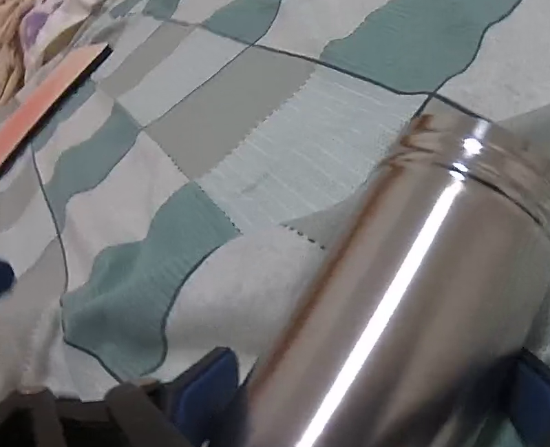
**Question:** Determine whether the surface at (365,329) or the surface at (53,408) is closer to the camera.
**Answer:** The surface at (53,408)

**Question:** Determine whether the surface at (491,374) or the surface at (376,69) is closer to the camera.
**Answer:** The surface at (491,374)

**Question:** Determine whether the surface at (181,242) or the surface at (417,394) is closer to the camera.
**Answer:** The surface at (417,394)

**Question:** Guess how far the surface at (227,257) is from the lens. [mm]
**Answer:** 193 millimeters

